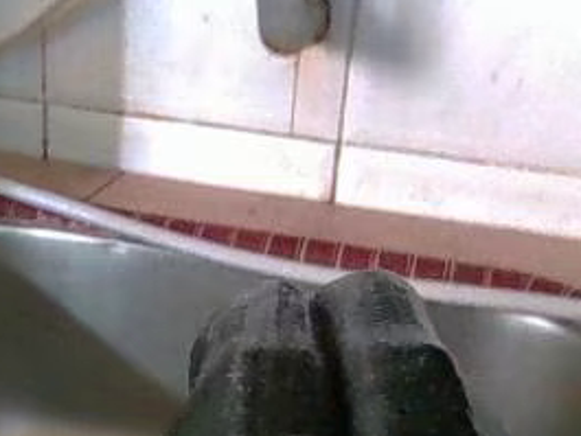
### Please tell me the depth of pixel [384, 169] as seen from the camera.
525 millimetres

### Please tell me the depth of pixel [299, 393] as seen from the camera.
69 millimetres

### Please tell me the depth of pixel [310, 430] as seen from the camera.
66 millimetres

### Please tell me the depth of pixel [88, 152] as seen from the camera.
558 millimetres

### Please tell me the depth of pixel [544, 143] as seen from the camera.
504 millimetres

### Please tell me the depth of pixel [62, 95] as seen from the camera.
551 millimetres

